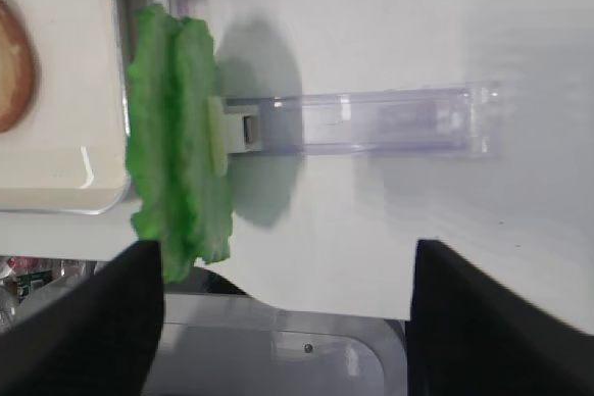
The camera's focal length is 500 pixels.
In this wrist-cam shot, is the tray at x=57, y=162 on the left or the right side of the fingers? left
How far ahead, along the approach direction, is the tray from the gripper fingers in centimetres? Roughly is fine. Leave out the unit. 20
